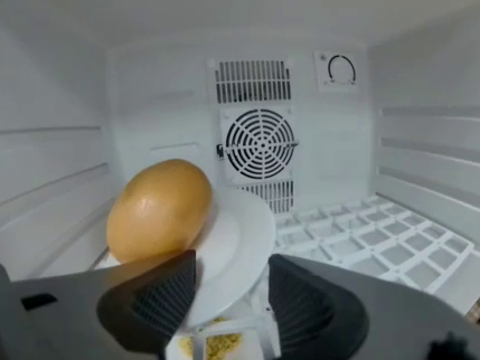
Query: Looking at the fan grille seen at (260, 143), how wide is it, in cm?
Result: 8.1 centimeters
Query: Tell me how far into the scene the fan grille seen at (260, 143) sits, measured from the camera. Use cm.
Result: 18.9 centimeters, roughly.
